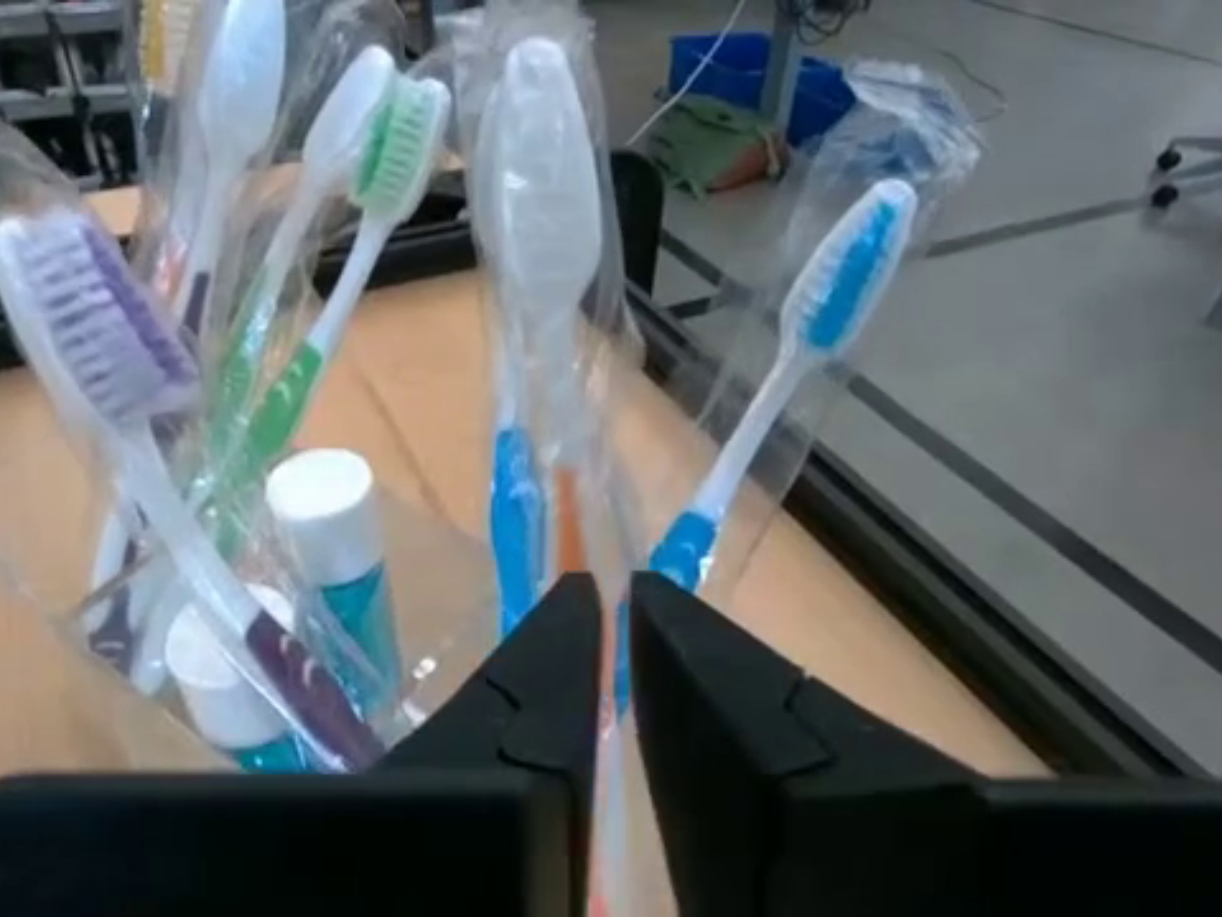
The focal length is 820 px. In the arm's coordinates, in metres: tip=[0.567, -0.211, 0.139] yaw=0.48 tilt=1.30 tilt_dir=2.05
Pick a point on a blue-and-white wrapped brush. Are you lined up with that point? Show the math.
Blue-and-white wrapped brush: at (518, 510)
Where the gripper would land if lowered vertically: below the image
Gap right in the image ≈ -0.014 m
Gap up in the image ≈ 0.048 m
Image right, in the arm's axes = (cos(yaw), sin(yaw)) = (cos(0.48), sin(0.48)) = (0.887, 0.462)
Image up, in the arm's axes = (-sin(yaw), cos(yaw)) = (-0.462, 0.887)
Move = gap right × image right + gap up × image up = -0.014 × (0.887, 0.462) + 0.048 × (-0.462, 0.887) = (-0.035, 0.036) m
New position = tip + move = (0.567, -0.211) + (-0.035, 0.036) = (0.532, -0.175) m
Distance to move = √((-0.035)² + 0.036²) = 0.050 m
Lined up (within 0.02 m)? 0.050 ≥ 0.02, so no
